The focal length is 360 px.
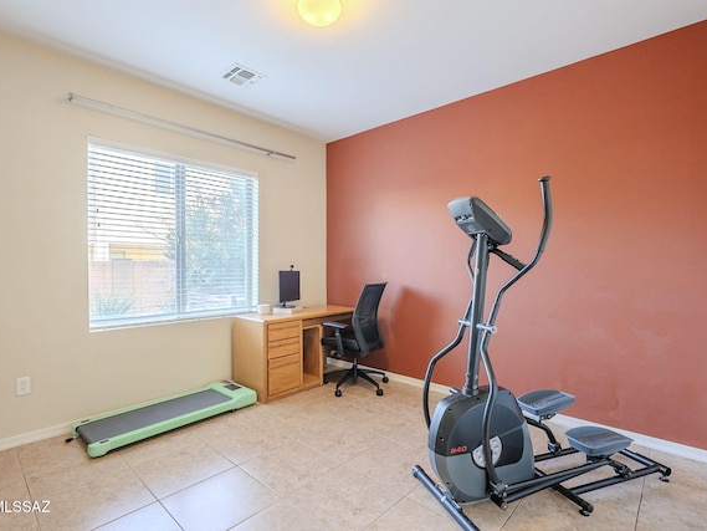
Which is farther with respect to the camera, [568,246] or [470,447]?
[568,246]

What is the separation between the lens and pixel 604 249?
266 cm

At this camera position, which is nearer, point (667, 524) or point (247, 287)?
point (667, 524)

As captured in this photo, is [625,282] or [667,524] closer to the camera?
[667,524]

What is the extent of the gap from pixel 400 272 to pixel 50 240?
2.96 meters

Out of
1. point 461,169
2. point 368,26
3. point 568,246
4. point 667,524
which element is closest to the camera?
point 667,524

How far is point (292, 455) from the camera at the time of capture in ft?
7.48

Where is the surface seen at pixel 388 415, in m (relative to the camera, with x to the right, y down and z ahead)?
(0.28, 1.22, 2.92)

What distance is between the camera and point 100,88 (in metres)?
2.65

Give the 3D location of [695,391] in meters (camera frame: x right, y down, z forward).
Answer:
(2.16, 0.80, 2.37)

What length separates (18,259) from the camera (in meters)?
2.30

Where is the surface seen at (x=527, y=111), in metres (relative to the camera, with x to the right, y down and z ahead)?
(1.41, -1.26, 2.99)

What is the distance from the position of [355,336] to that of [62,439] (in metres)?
2.31

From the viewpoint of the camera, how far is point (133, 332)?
2826mm

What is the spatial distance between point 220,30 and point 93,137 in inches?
49.9

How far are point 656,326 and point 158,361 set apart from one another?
374cm

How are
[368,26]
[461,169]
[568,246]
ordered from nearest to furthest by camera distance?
[368,26]
[568,246]
[461,169]

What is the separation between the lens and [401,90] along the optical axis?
3.13 metres

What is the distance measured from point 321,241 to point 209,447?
8.60ft

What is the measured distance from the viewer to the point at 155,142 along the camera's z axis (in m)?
2.96

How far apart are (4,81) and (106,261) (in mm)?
1317

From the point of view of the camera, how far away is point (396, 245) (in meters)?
3.81

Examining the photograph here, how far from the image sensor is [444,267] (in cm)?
345
